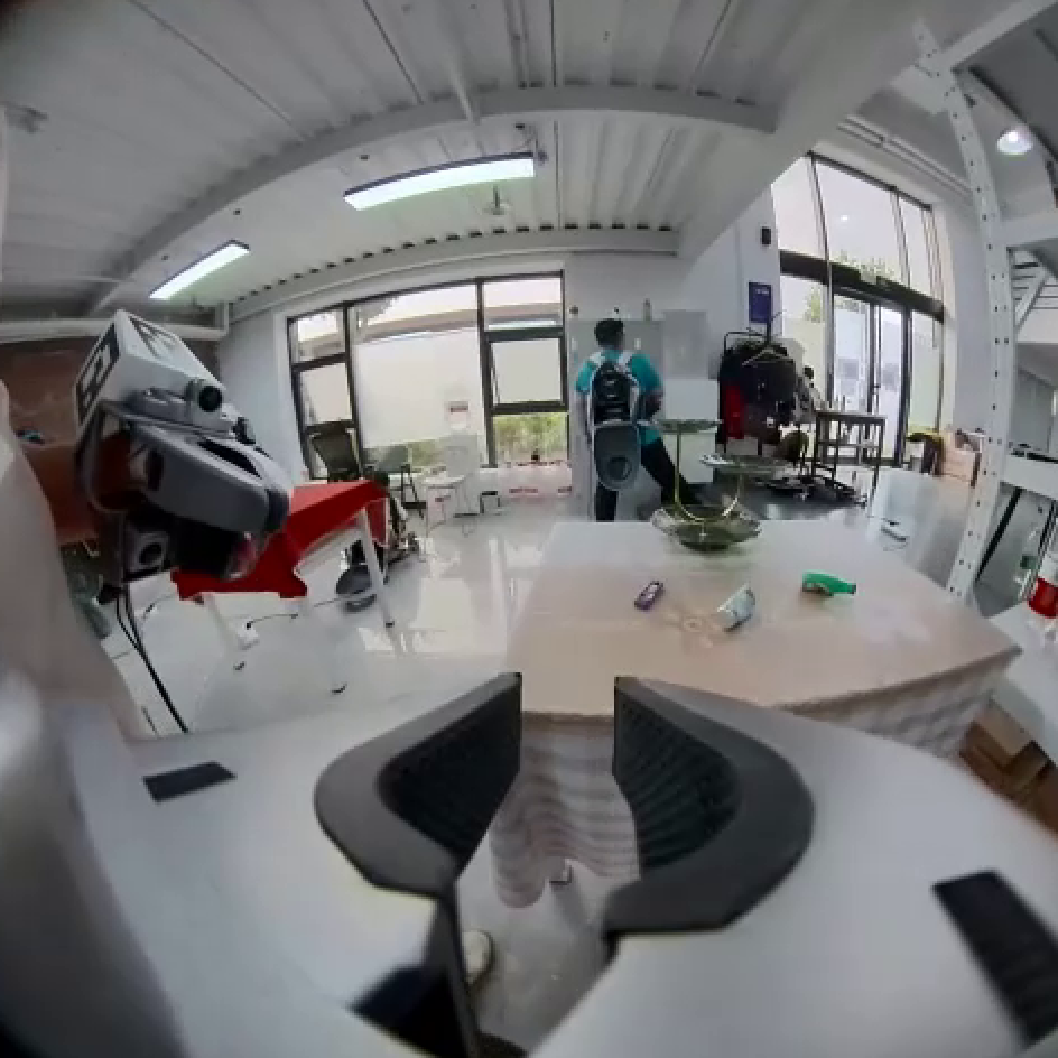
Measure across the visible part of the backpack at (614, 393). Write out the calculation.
Actual size ≈ 42.4 cm
Opposite edges: (614, 359), (614, 422)
Apparent size = 422 − 359 = 63 px
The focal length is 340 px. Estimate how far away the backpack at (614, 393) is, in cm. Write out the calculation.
Distance from the camera = focal length × actual size ÷ apparent size = 340 × 42.4 ÷ 63 = 228.8 cm
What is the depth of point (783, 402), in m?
2.90
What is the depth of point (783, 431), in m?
3.36
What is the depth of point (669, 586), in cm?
57.0
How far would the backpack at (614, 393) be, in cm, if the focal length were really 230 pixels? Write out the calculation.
Distance from the camera = focal length × actual size ÷ apparent size = 230 × 42.4 ÷ 63 = 154.8 cm
